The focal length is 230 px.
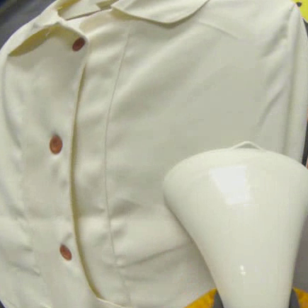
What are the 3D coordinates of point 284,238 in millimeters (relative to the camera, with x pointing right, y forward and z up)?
(73, 110, -56)

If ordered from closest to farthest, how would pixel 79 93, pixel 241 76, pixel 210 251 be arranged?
pixel 210 251, pixel 241 76, pixel 79 93

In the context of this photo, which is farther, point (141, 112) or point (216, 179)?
point (141, 112)

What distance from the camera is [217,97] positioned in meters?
0.164

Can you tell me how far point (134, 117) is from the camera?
0.175 m

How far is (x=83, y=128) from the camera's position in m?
0.183

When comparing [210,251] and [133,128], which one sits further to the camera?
[133,128]

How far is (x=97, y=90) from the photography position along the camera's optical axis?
180 millimetres

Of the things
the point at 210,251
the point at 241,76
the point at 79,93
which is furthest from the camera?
the point at 79,93

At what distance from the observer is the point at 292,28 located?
0.167 metres

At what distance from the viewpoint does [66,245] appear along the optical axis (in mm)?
186

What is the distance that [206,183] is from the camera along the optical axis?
14.2 centimetres

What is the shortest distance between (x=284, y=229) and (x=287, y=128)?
10.2cm

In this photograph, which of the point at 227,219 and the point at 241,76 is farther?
the point at 241,76

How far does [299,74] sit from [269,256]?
185 mm

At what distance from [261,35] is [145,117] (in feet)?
0.405

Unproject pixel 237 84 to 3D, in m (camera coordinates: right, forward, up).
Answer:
(0.057, 0.162, 0.062)

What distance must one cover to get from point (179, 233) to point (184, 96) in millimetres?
117

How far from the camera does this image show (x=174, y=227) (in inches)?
6.55

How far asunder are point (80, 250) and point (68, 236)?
0.058ft

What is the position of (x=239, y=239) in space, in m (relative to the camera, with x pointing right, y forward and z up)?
(0.046, 0.115, -0.055)

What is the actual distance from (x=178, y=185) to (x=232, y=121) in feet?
0.214

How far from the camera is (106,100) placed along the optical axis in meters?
0.179
